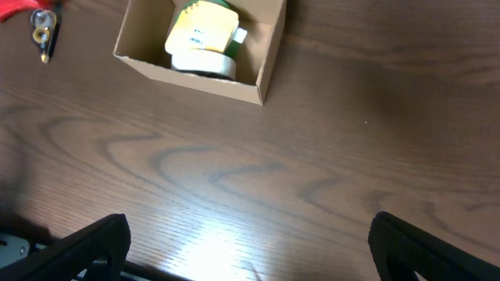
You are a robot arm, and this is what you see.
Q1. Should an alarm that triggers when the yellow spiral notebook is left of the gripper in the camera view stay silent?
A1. no

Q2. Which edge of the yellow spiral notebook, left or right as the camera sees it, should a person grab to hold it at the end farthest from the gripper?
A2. left

